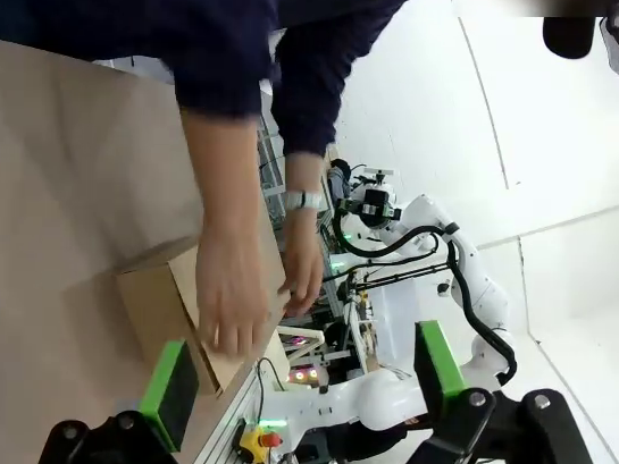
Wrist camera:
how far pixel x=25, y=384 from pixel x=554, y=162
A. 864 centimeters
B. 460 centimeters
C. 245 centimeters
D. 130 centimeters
B. 460 centimeters
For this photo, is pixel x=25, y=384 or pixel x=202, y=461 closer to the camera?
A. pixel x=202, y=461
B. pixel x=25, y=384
B. pixel x=25, y=384
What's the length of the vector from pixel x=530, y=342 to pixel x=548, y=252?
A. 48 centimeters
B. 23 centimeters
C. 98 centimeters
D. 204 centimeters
C. 98 centimeters
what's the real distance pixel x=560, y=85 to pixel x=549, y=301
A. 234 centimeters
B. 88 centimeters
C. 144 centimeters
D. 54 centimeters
A. 234 centimeters
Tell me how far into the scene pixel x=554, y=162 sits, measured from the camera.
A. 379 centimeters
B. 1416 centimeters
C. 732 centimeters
A. 379 centimeters
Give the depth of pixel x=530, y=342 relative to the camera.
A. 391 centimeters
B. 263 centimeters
A. 391 centimeters
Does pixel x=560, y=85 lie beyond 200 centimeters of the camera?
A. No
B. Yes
B. Yes
